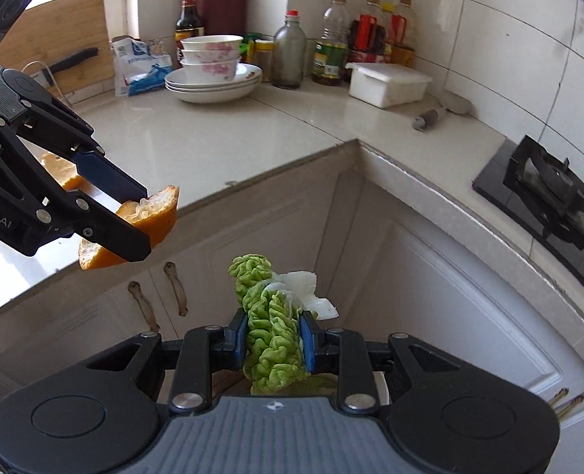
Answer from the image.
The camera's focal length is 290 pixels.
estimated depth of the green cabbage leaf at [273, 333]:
0.118 m.
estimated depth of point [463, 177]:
0.383 m.
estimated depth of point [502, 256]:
0.307 m.
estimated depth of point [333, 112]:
0.478 m.
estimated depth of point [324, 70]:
0.584 m.
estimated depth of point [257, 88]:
0.543 m.
